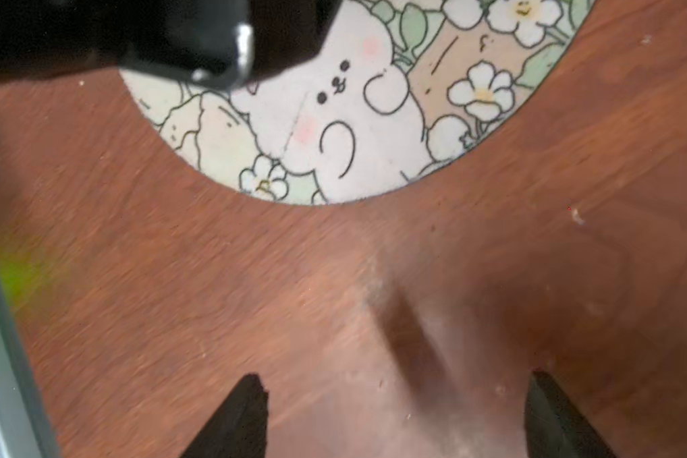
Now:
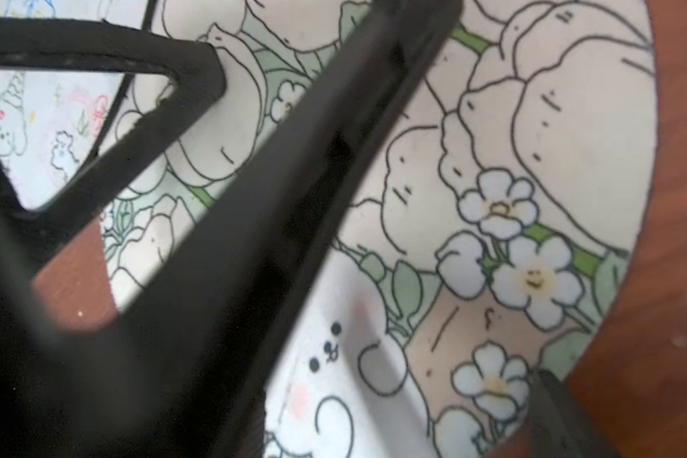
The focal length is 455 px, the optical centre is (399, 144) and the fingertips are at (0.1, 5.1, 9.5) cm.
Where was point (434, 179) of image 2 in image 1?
out of view
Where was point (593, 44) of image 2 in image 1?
out of view
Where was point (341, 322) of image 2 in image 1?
[350, 59]
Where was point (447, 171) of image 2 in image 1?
out of view
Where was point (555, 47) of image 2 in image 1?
out of view
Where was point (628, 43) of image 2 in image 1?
out of view
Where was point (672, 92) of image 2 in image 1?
out of view
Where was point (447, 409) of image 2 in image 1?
[440, 118]
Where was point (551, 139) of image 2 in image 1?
out of view
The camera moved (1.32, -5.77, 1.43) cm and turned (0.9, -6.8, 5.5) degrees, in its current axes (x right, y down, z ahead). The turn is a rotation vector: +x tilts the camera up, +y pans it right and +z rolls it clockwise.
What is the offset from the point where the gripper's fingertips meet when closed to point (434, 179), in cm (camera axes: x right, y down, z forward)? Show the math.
In image 1: out of view, so can't triangulate
Depth: about 10.1 cm
Right of the camera = (x - centre x) * depth / focal length = (434 - 399) * 10.1 / 455 = 0.8 cm
Down from the camera = (y - centre y) * depth / focal length = (179 - 144) * 10.1 / 455 = 0.8 cm
From the fingertips = (right, down, depth) - fingertips = (0.8, 0.8, 10.1) - (0.1, 5.1, 9.5) = (0.7, -4.3, 0.6) cm
Between the fingers? no
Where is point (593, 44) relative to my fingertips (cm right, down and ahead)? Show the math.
In image 1: out of view, so can't triangulate
Depth: about 8.9 cm
Right of the camera: about 3.8 cm
Down from the camera: about -1.8 cm
From the fingertips = (right, down, depth) - fingertips = (3.8, -1.8, 8.9) - (0.1, 5.1, 9.5) = (3.7, -6.9, -0.6) cm
Between the fingers? no
